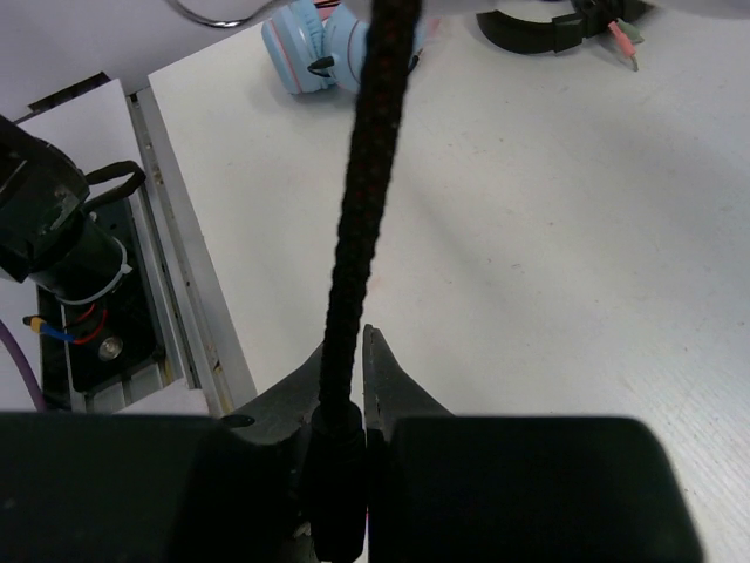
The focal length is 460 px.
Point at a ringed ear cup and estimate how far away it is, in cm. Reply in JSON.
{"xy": [293, 32], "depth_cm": 40.0}
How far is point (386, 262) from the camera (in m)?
0.35
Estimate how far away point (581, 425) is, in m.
0.03
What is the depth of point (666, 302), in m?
0.29
